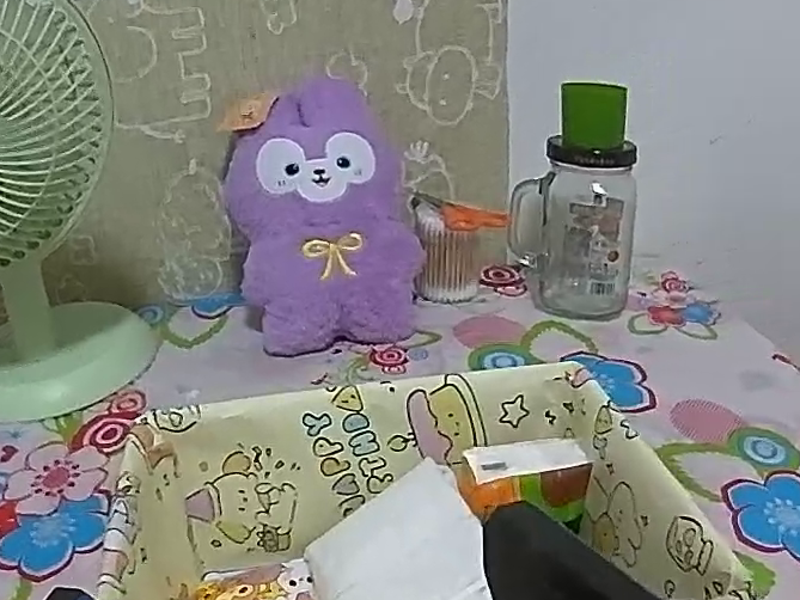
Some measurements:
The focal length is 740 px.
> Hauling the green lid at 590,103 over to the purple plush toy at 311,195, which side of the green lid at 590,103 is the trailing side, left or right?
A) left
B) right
B
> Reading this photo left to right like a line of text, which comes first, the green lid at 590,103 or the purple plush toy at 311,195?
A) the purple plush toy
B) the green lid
A
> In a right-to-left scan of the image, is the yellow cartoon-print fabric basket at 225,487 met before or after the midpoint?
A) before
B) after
B
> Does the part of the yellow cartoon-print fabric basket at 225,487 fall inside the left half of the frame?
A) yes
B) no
A
